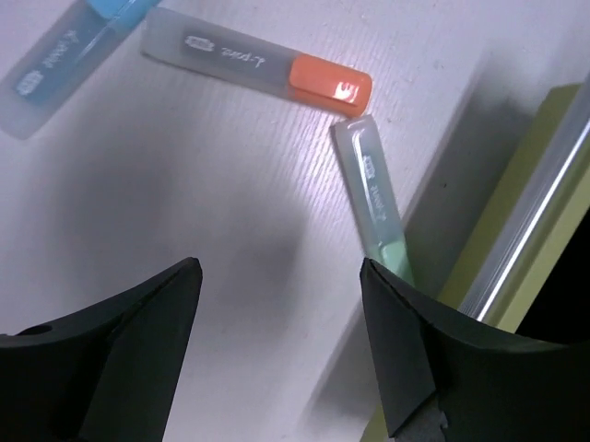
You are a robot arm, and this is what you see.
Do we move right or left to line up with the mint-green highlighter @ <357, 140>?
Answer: Right.
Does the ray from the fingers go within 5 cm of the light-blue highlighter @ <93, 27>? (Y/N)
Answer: N.
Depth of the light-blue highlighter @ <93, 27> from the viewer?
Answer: ~16.6 cm.
